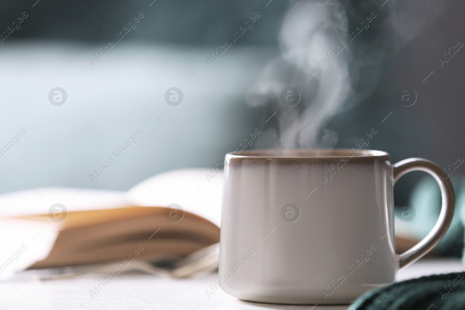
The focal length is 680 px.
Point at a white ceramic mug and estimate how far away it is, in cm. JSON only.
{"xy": [315, 225], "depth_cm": 33.1}
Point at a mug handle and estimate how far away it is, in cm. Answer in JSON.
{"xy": [444, 208], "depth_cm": 35.5}
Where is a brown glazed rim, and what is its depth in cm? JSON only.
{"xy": [311, 155], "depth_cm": 38.9}
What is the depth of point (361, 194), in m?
0.336
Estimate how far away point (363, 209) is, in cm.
33.6
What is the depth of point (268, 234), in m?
0.336
